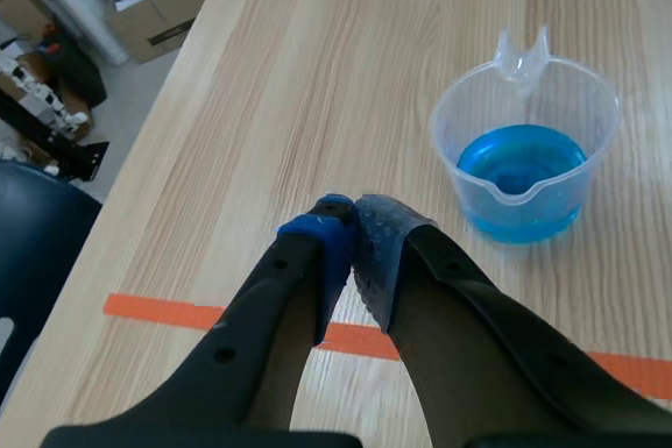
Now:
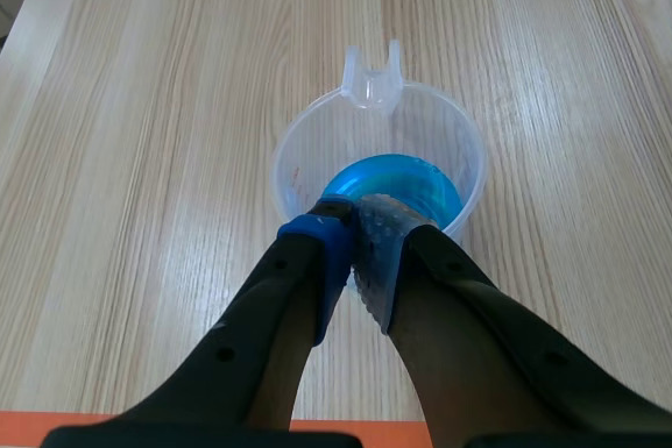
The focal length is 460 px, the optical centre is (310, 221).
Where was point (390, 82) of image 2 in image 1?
[537, 58]
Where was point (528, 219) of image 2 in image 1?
[651, 192]
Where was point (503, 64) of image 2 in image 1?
[642, 59]
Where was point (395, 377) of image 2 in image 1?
hidden
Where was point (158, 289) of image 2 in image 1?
hidden
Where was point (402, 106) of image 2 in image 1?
[546, 78]
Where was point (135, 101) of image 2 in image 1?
[297, 78]
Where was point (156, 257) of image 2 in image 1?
[309, 199]
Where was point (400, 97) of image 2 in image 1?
[544, 71]
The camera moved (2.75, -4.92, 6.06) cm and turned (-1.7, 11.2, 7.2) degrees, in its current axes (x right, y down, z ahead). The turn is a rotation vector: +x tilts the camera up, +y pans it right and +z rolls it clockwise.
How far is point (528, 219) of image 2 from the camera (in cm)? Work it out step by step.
In image 1: (651, 192)
Lens distortion: small
With the camera's turn undone = (651, 192) rotated by (1.7, -11.2, -7.2) degrees = (523, 149)
Shift in y = 149 - 219 = -70 px
Pixels from centre = 149 - 221 = -72 px
Depth = (focal length × move down - pixels from centre × move ahead) / shift = (460 × (-4.92) - (-72) × 6.06) / (-70) = (-2263.2 - (-436.32)) / (-70) = -1826.88 / (-70) = 26.1 cm
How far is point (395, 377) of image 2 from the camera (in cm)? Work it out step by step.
In image 1: hidden, so can't triangulate
Estimated depth ≈ 23.9 cm
